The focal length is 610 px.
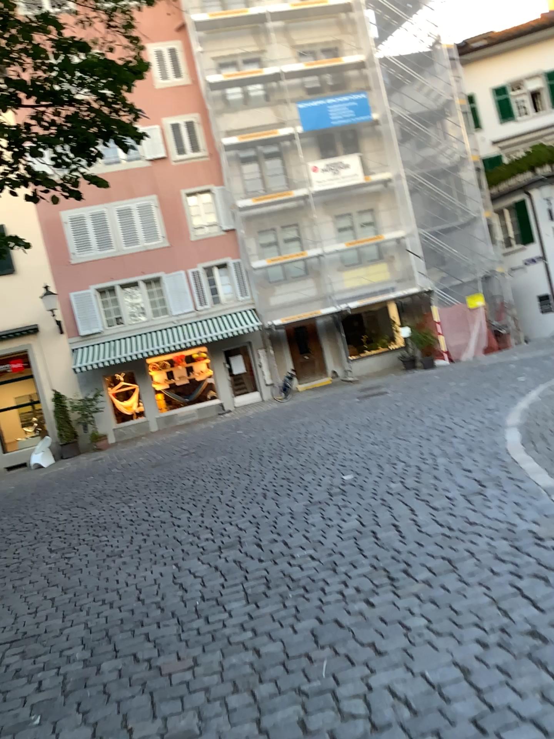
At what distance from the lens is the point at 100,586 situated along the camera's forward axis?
4516 millimetres

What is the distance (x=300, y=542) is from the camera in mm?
4586

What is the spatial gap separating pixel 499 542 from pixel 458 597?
0.78 metres

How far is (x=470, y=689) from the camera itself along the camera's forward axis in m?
2.33

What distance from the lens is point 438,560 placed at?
3.67 meters

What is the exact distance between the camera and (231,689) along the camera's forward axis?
107 inches

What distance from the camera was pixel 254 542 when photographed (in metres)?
4.86

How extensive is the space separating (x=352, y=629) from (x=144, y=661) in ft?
3.55

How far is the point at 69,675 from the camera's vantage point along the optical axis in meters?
3.13

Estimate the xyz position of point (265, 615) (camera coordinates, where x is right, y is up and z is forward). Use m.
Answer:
(-0.06, -1.42, 3.44)

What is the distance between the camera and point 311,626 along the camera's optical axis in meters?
3.16

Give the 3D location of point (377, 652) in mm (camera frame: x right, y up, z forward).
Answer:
(460, -1306, 2756)

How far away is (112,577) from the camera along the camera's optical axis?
4672 mm

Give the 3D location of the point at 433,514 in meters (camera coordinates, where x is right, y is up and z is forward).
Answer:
(1.18, -1.14, 4.59)
